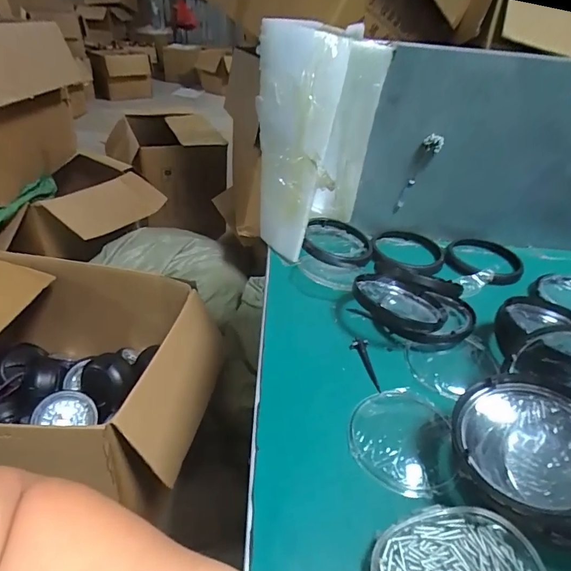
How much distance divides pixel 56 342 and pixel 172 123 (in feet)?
6.216

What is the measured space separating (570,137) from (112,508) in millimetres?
847

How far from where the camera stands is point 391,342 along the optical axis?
59.5 centimetres

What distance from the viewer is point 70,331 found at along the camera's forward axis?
1.239 metres

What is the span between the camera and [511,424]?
427 millimetres

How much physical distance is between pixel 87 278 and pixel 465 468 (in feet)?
3.396

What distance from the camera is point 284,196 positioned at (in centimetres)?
71.8

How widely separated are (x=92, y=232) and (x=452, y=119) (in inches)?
54.92

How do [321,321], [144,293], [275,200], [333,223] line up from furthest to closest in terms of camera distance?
[144,293] → [333,223] → [275,200] → [321,321]

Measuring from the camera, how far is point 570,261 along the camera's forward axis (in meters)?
0.820

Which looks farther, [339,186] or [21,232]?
[21,232]

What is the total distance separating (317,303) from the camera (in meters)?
0.660

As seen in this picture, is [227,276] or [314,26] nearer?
[314,26]

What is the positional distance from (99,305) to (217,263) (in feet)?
1.542

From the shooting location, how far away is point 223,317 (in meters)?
1.374

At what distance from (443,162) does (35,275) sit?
41.08 inches

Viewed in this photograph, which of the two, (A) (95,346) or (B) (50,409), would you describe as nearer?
(B) (50,409)

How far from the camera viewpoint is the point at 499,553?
0.361 metres

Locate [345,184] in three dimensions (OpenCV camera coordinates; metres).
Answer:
(0.116, -0.195, 0.805)

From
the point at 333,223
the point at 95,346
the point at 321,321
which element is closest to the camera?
the point at 321,321

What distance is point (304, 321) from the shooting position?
65.8cm

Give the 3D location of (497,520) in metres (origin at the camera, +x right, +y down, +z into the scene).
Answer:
(0.189, 0.209, 0.375)

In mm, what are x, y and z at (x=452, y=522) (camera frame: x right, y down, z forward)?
(150, 212, 379)
